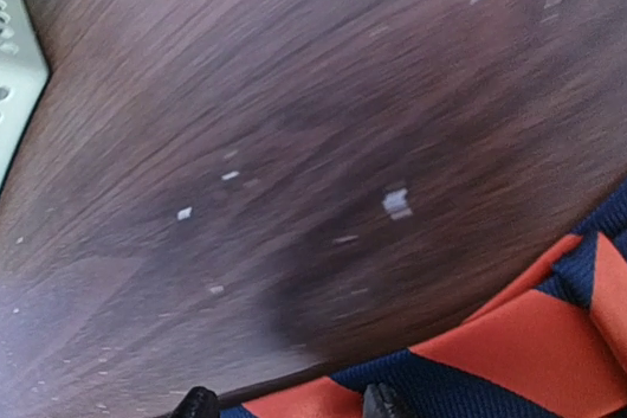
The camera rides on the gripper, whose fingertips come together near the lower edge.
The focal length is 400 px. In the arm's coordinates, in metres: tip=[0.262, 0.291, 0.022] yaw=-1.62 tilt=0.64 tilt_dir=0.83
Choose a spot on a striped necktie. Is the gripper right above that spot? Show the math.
Striped necktie: at (540, 387)
Going straight down, the gripper lands at: (310, 387)
Gap right in the image: about 0.060 m
Gap up in the image: about 0.008 m
Image right, in the arm's axes = (cos(yaw), sin(yaw)) = (cos(-1.62), sin(-1.62)) = (-0.049, -0.999)
Image up, in the arm's axes = (-sin(yaw), cos(yaw)) = (0.999, -0.049)
Move = gap right * image right + gap up * image up = 0.060 * (-0.049, -0.999) + 0.008 * (0.999, -0.049) = (0.005, -0.060) m
Target = tip + move = (0.262, 0.291) + (0.005, -0.060) = (0.267, 0.231) m
Distance to move = sqrt(0.005^2 + (-0.060)^2) = 0.060 m
Lined up (within 0.02 m)? 0.060 >= 0.02, so no
